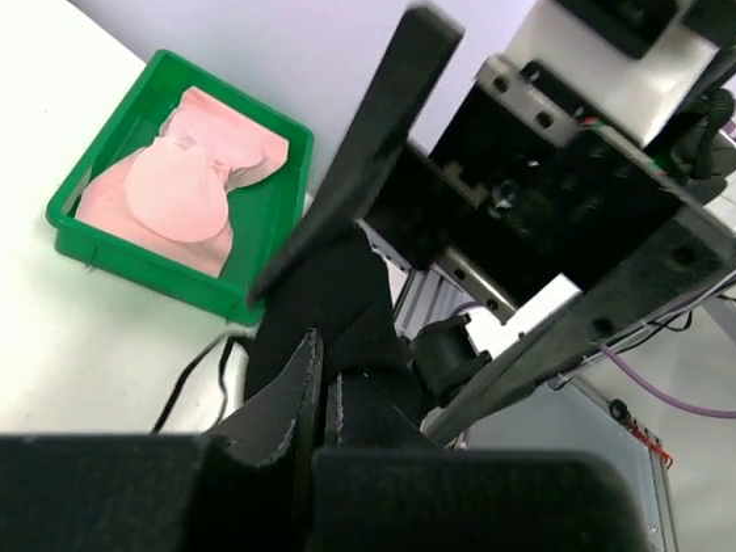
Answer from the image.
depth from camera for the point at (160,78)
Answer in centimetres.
~69.9 cm
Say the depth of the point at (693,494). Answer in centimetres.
~104.8 cm
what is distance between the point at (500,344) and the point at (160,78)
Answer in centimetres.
~56.9 cm
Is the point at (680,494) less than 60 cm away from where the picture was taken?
no
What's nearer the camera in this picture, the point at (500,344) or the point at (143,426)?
the point at (143,426)
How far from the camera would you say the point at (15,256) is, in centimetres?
~47.3 cm
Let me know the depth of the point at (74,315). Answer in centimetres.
~47.2 cm
